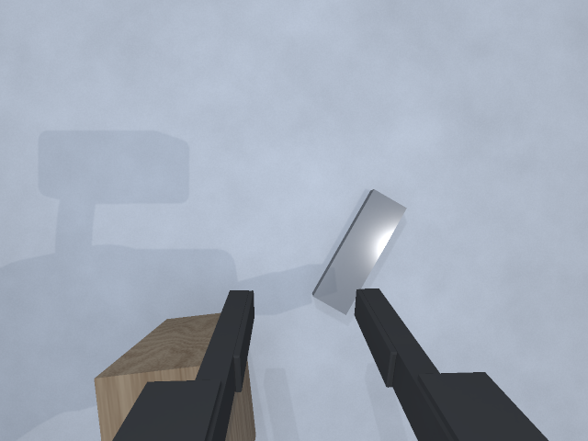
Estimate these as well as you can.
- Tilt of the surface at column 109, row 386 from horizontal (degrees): 0
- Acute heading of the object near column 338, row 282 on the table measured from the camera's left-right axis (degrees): 60
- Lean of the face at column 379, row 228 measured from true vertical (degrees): 90
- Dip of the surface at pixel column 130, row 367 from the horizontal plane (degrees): 90
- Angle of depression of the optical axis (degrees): 89
